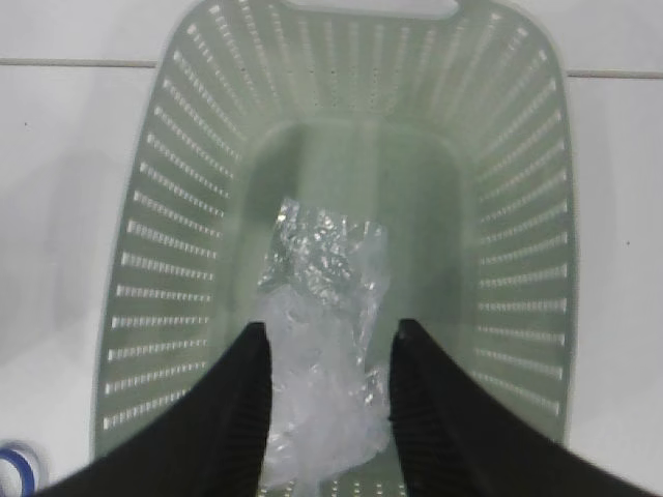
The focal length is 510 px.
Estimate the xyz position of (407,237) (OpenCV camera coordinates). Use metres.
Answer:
(0.038, 0.005, 0.262)

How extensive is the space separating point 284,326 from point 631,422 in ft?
0.564

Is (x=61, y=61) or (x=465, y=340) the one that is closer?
(x=465, y=340)

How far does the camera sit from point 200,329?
0.246 meters

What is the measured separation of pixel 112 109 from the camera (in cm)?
28.6

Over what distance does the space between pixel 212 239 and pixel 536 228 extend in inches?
5.84

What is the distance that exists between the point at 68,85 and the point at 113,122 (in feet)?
0.116

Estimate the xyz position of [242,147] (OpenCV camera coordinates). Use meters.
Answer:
(-0.047, -0.042, 0.266)

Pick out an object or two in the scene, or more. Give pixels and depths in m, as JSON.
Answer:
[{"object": "crumpled plastic sheet", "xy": [322, 343], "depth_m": 0.255}]

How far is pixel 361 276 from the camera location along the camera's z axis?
0.851ft

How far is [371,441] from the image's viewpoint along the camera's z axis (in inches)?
9.53

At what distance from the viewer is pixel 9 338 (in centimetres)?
26.7

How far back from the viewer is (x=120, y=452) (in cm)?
7.0

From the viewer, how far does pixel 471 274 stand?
252 mm

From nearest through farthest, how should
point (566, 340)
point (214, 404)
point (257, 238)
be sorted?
point (214, 404) → point (566, 340) → point (257, 238)

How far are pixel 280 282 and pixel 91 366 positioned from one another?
0.105 meters

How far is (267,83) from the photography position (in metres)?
0.248

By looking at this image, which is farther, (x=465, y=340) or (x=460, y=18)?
(x=465, y=340)
